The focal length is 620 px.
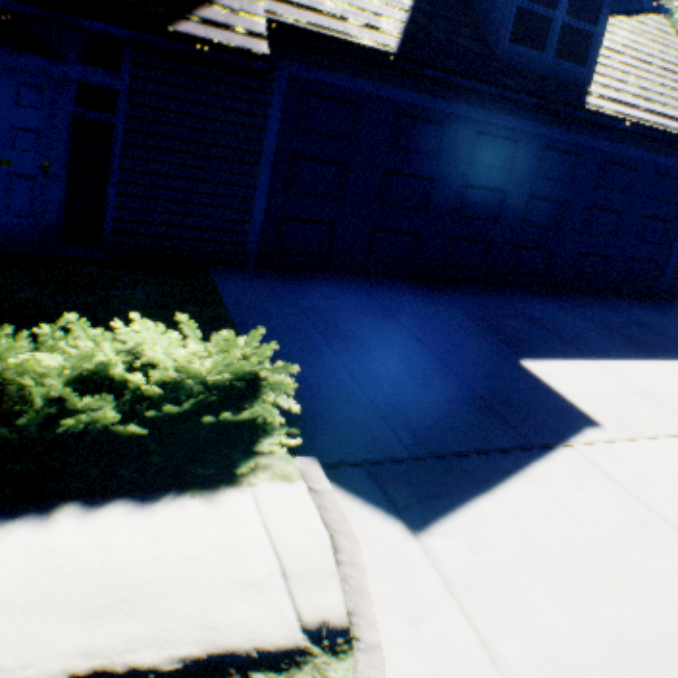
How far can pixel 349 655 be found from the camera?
330cm

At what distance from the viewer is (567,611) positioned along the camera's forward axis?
377cm

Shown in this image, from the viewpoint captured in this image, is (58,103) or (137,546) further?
(58,103)

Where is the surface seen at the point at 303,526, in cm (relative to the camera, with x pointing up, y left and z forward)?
(-112, 18, 413)

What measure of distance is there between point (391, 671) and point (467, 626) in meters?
0.53

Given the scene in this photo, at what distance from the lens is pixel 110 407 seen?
4.26 metres

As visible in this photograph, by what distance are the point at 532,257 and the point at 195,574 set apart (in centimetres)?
890

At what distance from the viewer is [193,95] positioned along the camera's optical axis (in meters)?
8.06

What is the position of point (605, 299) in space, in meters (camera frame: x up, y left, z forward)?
(0.78, -5.31, 11.58)

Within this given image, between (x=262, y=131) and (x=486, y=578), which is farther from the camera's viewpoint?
(x=262, y=131)

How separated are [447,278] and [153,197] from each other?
4.85 m

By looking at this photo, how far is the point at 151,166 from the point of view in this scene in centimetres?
830

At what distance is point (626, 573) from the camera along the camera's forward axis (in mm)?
4138

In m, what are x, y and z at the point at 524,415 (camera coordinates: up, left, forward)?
(-0.76, -1.92, 6.25)

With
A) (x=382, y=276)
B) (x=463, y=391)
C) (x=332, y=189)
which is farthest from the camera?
(x=382, y=276)

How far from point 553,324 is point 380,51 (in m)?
4.90

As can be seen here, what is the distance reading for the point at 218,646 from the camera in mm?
3281

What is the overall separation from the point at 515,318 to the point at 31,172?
6746 millimetres

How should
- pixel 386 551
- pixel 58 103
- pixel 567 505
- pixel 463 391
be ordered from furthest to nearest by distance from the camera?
pixel 58 103 > pixel 463 391 > pixel 567 505 > pixel 386 551

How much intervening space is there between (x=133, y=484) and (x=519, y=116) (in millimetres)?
8208

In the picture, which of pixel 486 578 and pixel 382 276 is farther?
pixel 382 276

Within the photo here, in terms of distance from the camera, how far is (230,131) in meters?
8.39

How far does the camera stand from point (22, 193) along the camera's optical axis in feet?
26.4
